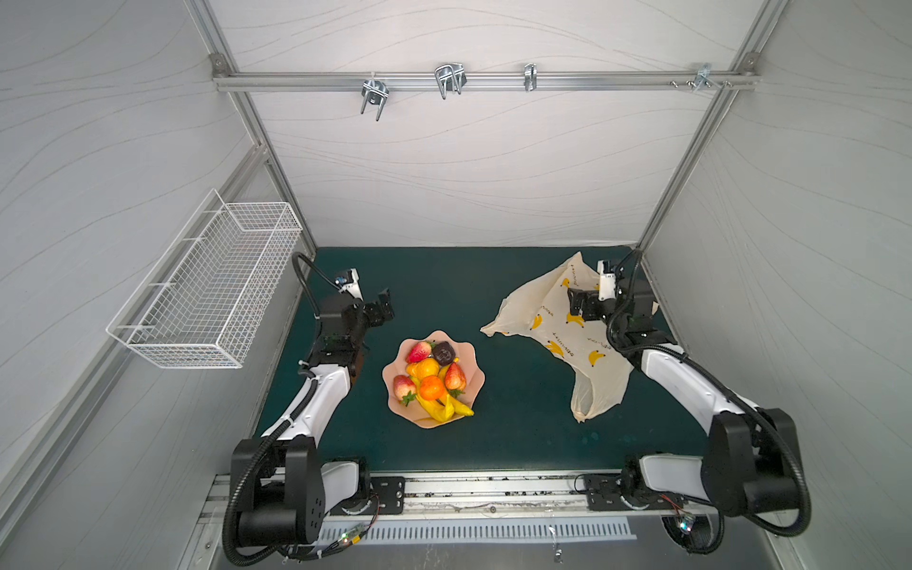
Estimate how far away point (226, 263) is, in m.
0.766
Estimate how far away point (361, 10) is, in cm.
74.4
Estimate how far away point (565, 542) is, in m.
0.706
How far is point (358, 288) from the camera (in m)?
0.765
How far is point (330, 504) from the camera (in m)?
0.550
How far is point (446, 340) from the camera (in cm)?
93.5
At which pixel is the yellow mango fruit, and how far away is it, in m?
(428, 367), 0.880 m
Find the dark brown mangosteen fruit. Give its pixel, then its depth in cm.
(444, 353), 89.6 cm
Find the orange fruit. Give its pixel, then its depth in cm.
(431, 387), 83.0 cm
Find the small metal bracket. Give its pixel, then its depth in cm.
(530, 80), 80.4 cm
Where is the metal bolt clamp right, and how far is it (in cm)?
(702, 78), 79.1 cm
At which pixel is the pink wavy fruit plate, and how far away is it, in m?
(434, 384), 0.836 m
